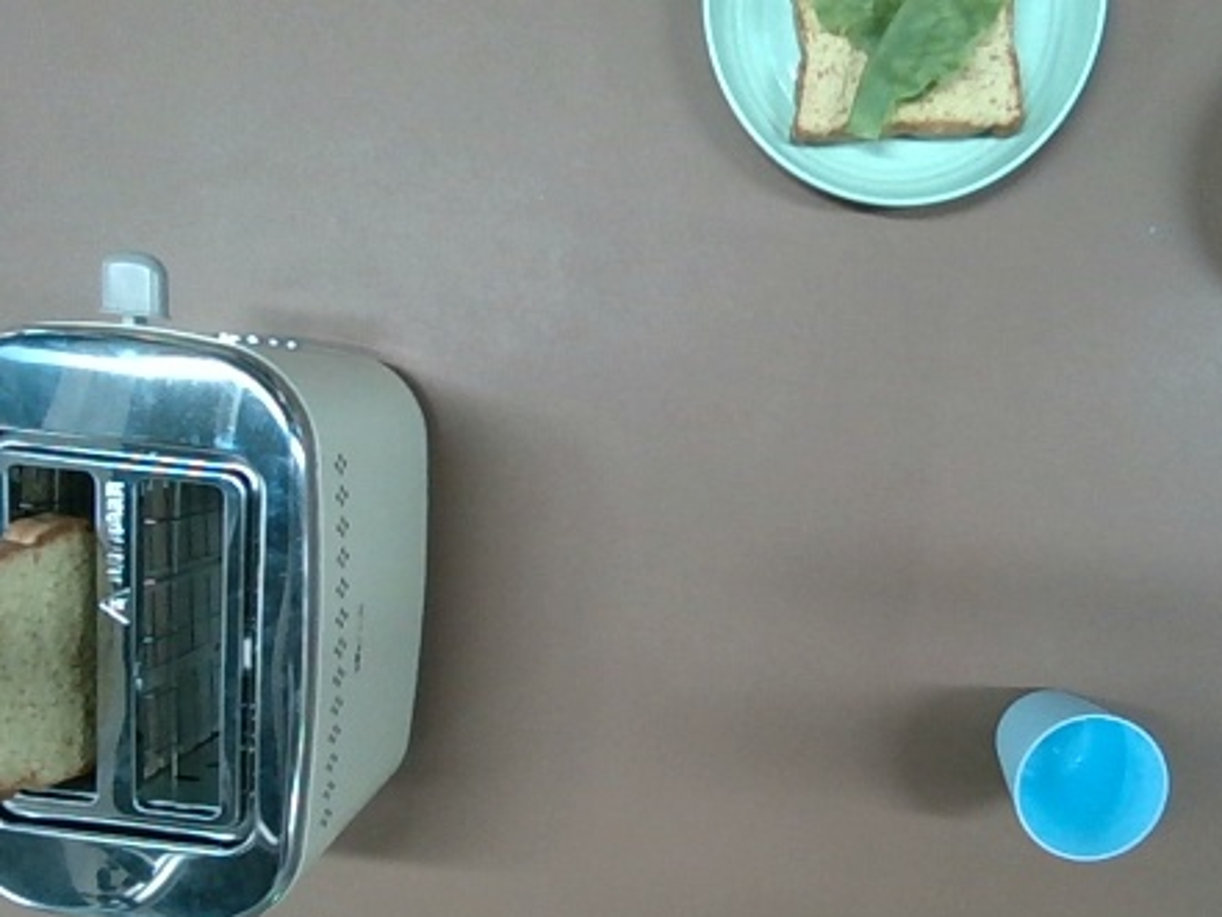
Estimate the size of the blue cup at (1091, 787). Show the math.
Physical size: about 9.1 cm
Edges: (996, 740), (1158, 821)
Size in pixels = sqrt((1158 - 996)^2 + (821 - 740)^2) = 181 px
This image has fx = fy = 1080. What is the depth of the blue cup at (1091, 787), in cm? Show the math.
Distance from the camera = focal length * physical size / size in pixels = 1080 * 9.1 / 181 = 54.3 cm
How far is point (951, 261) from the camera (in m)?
0.574
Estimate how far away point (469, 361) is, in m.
0.589
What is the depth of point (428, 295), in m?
0.583
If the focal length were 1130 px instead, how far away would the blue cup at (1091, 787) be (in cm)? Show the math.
Distance from the camera = focal length * physical size / size in pixels = 1130 * 9.1 / 181 = 56.8 cm
